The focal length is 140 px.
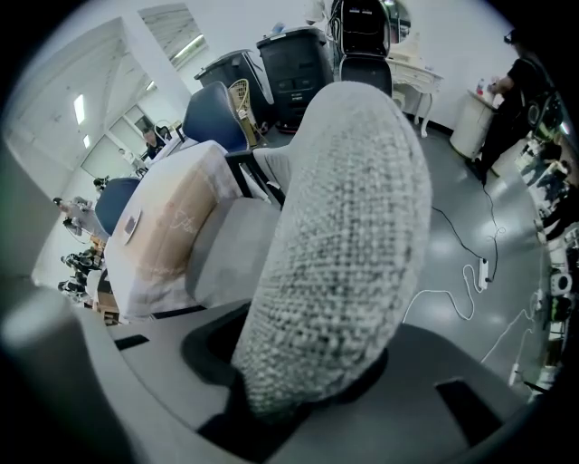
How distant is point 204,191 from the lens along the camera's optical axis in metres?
0.405

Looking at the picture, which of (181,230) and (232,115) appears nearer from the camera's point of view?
(181,230)

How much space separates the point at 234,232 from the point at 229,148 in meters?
0.597

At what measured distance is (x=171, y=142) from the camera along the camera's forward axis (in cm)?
121.1

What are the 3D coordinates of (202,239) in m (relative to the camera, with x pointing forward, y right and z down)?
(0.437, -0.292, 0.015)

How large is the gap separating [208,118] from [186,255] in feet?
2.417

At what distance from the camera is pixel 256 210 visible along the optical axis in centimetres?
49.1

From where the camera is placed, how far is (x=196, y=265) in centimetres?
42.4

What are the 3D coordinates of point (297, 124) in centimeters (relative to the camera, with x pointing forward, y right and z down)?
(123.9, 12.6, -119.8)

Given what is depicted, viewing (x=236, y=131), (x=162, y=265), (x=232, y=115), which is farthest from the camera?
(x=236, y=131)

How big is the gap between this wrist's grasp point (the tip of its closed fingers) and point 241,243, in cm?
36.9

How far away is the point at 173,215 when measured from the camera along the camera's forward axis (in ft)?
1.055

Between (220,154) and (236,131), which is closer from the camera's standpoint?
(220,154)

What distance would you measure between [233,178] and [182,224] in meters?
0.279

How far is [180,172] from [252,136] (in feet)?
4.322

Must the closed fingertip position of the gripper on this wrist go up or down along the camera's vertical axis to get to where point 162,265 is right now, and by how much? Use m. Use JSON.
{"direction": "down", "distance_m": 0.033}

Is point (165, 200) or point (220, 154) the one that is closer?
point (165, 200)

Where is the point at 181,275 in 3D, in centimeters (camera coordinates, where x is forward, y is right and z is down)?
(38.7, -35.1, 13.7)

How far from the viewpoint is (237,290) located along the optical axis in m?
0.385

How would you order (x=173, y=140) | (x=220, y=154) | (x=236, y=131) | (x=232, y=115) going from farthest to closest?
(x=173, y=140) → (x=236, y=131) → (x=232, y=115) → (x=220, y=154)

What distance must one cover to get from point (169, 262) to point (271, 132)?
177.8 cm

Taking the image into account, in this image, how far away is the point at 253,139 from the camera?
136.4 cm

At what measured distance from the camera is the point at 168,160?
0.480m

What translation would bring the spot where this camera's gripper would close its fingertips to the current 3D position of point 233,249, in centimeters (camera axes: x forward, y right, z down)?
(33.6, -16.7, -0.5)

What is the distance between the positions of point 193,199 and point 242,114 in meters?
1.018

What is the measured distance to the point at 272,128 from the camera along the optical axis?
150.7 centimetres
